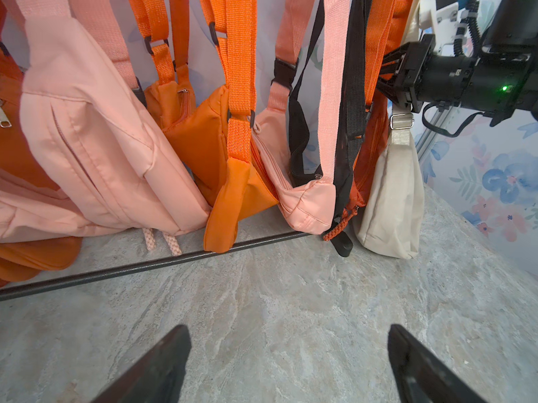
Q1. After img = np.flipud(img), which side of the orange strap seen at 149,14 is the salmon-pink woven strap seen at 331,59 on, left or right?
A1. right

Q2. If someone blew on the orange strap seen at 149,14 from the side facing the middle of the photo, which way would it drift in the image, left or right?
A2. left

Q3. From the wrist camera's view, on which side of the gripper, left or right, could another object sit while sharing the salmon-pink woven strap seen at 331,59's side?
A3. right

